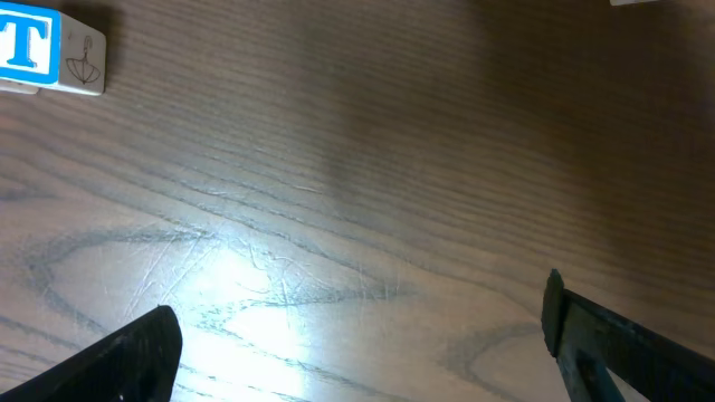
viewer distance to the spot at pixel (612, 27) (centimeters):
19
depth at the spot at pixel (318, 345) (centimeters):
20
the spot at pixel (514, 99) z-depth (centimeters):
19
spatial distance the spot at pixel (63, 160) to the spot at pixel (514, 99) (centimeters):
23
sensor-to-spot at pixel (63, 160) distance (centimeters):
18
